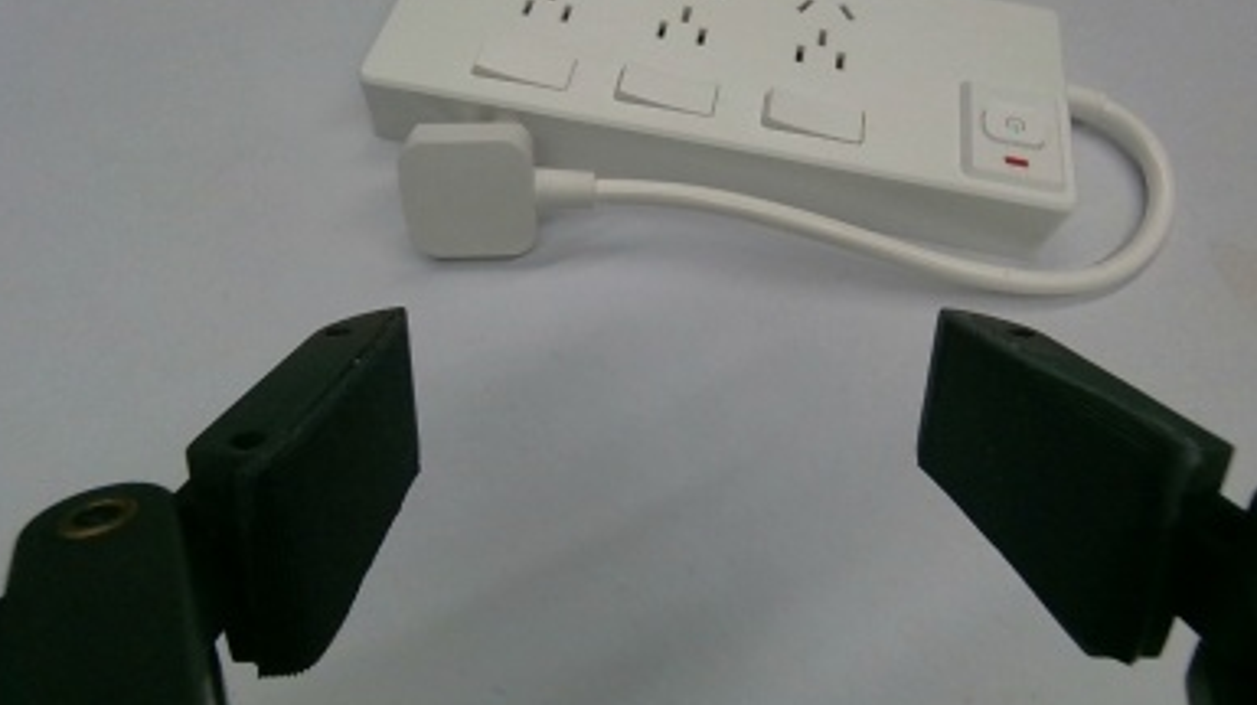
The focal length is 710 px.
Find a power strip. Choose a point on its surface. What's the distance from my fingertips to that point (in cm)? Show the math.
Where the fingertips would meet: pixel (684, 393), depth ≈ 11.4 cm
Power strip: pixel (837, 93), depth ≈ 21.4 cm
Forward = object depth - fingertip depth = 21.4 - 11.4 = 10.0 cm
Right of the fingertips ≈ 5.5 cm
Down from the fingertips ≈ -8.4 cm
Total distance = √(forward² + right² + down²) = √(10.0² + 5.5² + (-8.4)²) = 14.2 cm
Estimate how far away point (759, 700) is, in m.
0.162
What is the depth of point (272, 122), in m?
0.234
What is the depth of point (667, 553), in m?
0.176
